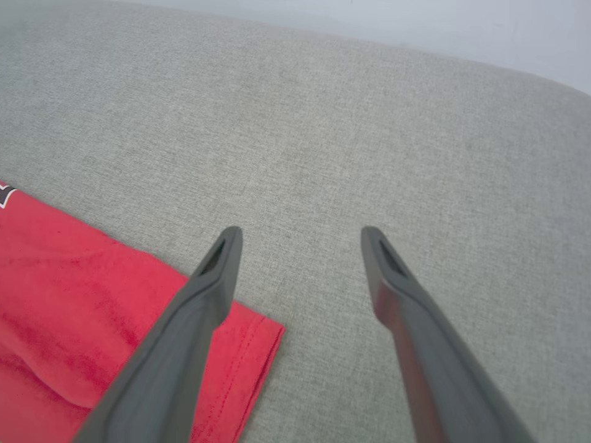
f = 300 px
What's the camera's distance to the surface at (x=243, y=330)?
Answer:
Somewhere near 0.184 m.
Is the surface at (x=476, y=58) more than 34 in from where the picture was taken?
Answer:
no
